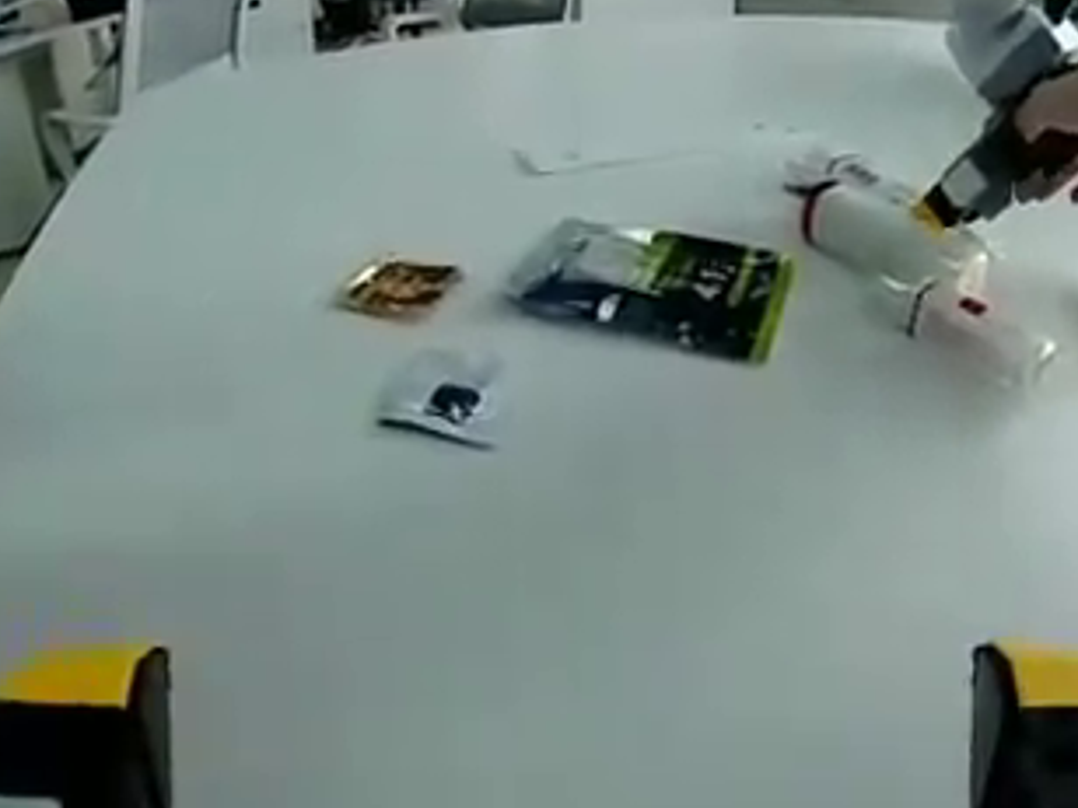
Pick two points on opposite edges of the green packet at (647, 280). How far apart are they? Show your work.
Actual span ≈ 16.0 cm
Edge pixels: (530, 252), (778, 312)
Apparent span = √((778 - 530)² + (312 - 252)²) = 255 px
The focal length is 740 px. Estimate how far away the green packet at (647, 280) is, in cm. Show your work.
Distance = focal length · actual span / apparent span = 740 · 16.0 / 255 = 46.4 cm
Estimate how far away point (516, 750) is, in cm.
20.8
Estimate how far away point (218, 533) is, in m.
0.280
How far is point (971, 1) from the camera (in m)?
0.364
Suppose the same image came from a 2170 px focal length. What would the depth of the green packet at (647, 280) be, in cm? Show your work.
Distance = focal length · actual span / apparent span = 2170 · 16.0 / 255 = 136.2 cm
